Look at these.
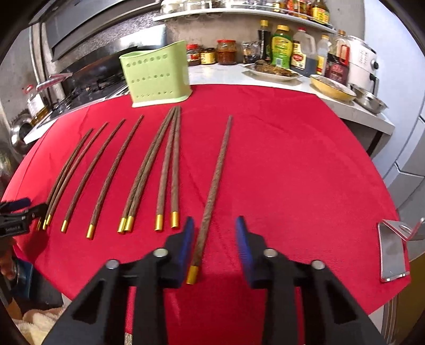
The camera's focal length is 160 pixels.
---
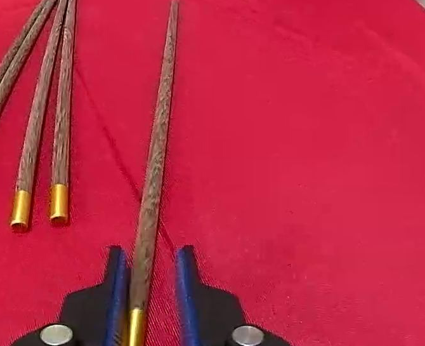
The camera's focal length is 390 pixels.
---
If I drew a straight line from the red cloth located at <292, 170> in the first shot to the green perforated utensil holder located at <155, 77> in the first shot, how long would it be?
31.3 centimetres
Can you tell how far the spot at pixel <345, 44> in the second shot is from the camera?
26.6 centimetres
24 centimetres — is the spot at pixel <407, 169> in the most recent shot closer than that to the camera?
Yes
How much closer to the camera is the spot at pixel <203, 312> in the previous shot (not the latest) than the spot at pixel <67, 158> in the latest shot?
6.4 centimetres
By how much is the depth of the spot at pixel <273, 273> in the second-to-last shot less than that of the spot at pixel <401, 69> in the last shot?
19.3 centimetres
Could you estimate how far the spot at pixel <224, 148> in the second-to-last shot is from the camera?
20.6 centimetres
